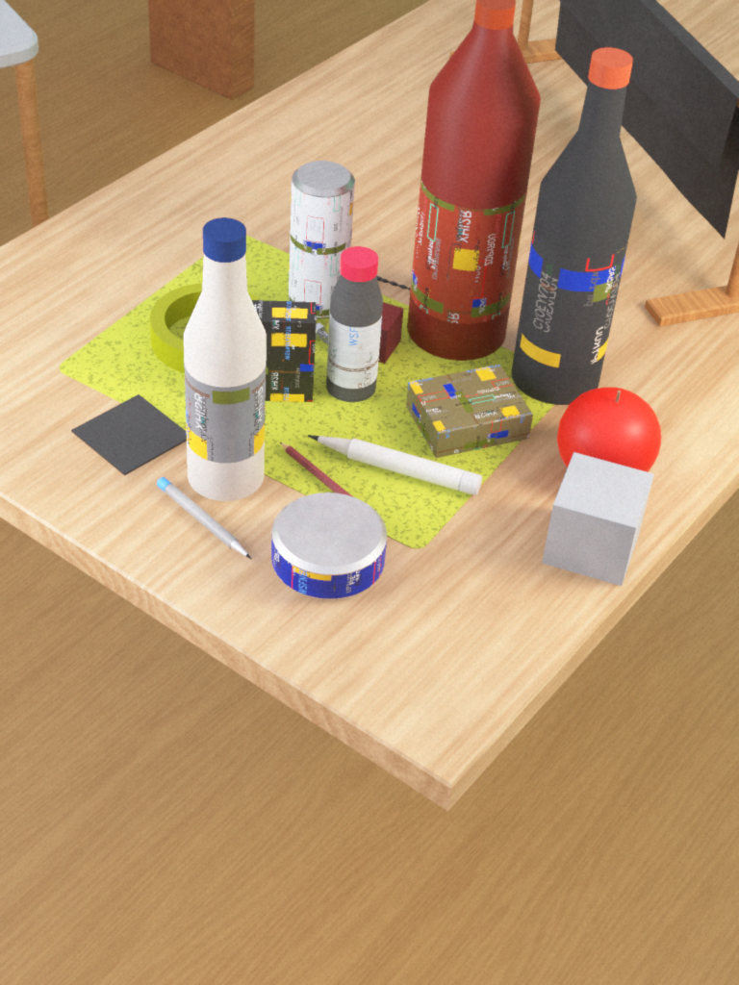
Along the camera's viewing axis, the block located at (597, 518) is 1.2 meters out.
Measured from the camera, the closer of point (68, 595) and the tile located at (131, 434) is the tile located at (131, 434).
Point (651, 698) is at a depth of 2.1 meters.
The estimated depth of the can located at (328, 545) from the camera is 1.2 meters.
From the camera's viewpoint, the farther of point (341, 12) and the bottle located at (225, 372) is point (341, 12).
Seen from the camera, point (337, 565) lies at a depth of 1.1 meters.
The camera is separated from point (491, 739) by 1.1 meters.
